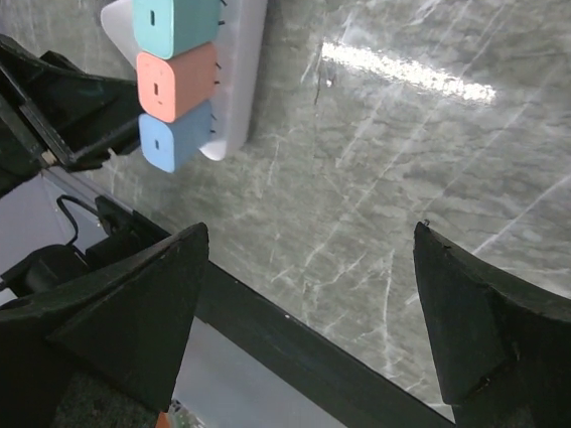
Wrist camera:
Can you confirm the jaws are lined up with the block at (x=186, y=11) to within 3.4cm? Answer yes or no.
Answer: no
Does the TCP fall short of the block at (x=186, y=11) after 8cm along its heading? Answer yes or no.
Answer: yes
